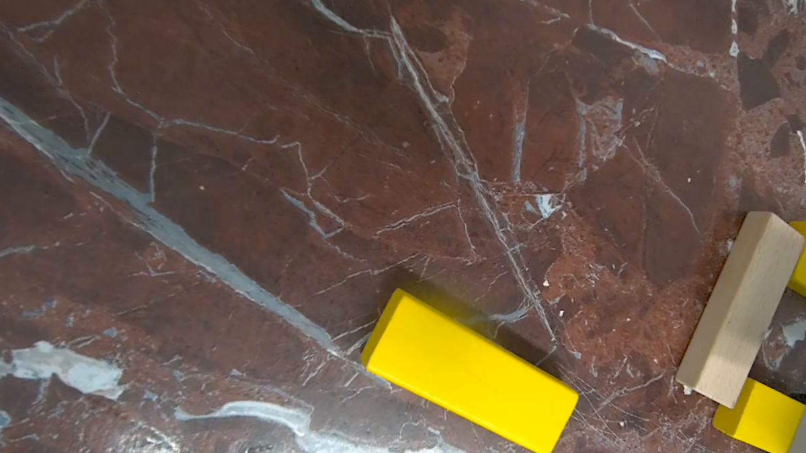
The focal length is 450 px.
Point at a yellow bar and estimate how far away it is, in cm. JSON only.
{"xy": [426, 354], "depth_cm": 17.3}
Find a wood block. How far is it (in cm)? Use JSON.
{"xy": [757, 270], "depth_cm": 22.1}
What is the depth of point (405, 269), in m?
0.18
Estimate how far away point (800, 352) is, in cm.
26.0
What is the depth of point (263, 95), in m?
0.16
